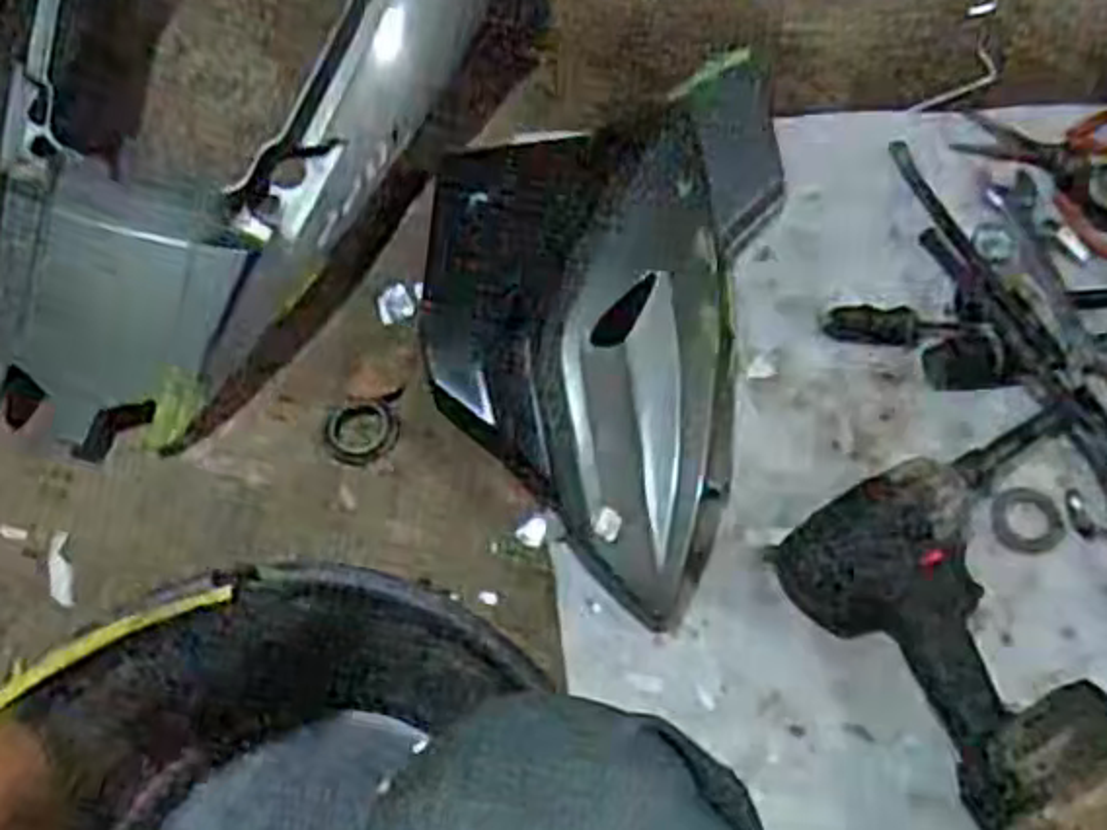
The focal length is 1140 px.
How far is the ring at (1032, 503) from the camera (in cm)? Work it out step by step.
Edge pixels: (990, 520), (1063, 520)
Real size ≈ 4.8 cm
Size in the image = 1063 − 990 = 73 px
Depth = focal length × real size / size in the image = 1140 × 4.8 / 73 = 75.0 cm
